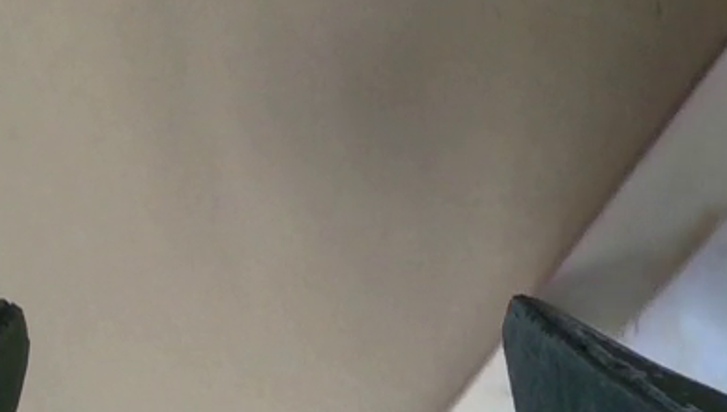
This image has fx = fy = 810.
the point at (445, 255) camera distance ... 173mm
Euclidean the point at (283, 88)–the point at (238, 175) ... 28mm
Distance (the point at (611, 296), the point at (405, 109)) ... 53mm
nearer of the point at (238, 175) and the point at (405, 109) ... the point at (405, 109)
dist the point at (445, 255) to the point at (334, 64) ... 46mm
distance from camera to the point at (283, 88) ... 174mm
